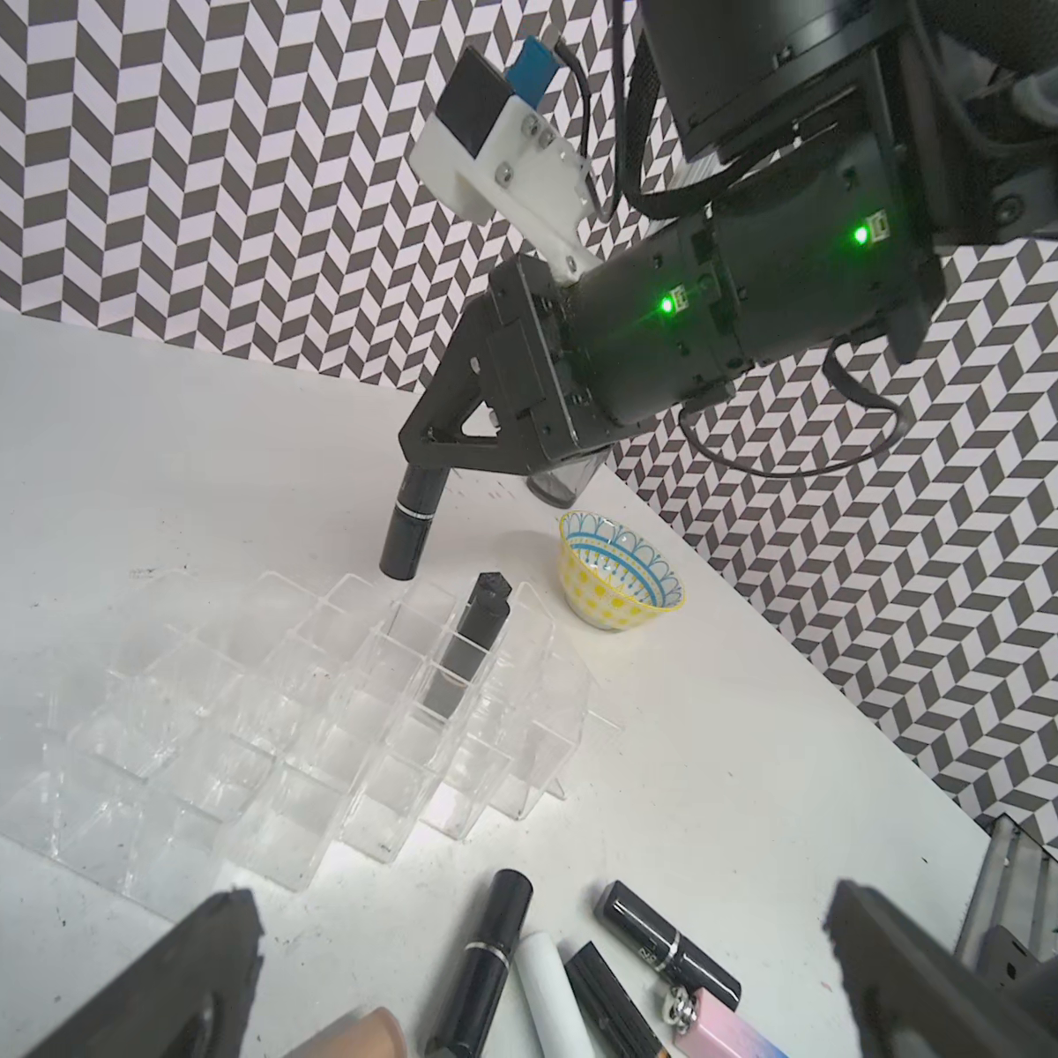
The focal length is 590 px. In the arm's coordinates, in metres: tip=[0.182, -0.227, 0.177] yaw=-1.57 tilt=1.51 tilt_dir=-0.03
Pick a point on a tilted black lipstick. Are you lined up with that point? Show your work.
Tilted black lipstick: pixel (405, 532)
Spot straight below the gripper: below the image
Gap right in the image ≈ -0.030 m
Gap up in the image ≈ 0.222 m
Image right, in the arm's axes = (cos(yaw), sin(yaw)) = (cos(-1.57), sin(-1.57)) = (0.001, -1.000)
Image up, in the arm's axes = (-sin(yaw), cos(yaw)) = (1.000, 0.001)
Move = gap right * image right + gap up * image up = -0.030 * (0.001, -1.000) + 0.222 * (1.000, 0.001) = (0.222, 0.030) m
Target = tip + move = (0.182, -0.227) + (0.222, 0.030) = (0.404, -0.197) m
Distance to move = sqrt(0.222^2 + 0.030^2) = 0.224 m
Lined up (within 0.02 m)? 0.224 >= 0.02, so no
